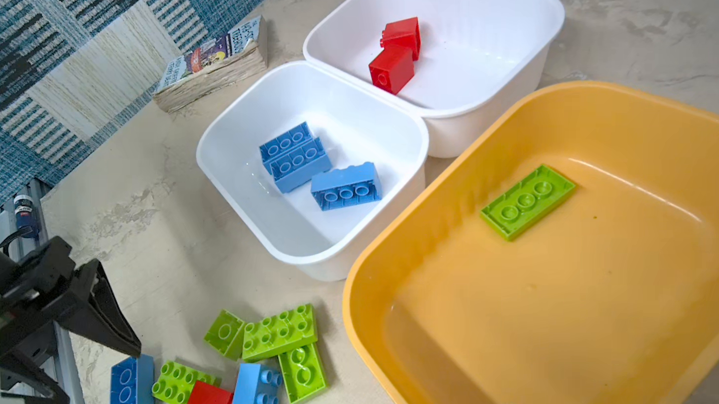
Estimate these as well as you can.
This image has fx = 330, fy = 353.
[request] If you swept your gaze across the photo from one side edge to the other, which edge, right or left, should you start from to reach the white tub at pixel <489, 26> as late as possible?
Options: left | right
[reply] left
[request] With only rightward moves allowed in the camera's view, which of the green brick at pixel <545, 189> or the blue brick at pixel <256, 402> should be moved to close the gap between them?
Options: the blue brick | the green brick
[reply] the blue brick
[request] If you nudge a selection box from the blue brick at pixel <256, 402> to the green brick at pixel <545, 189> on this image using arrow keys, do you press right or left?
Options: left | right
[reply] right
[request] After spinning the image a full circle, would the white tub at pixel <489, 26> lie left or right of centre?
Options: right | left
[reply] right
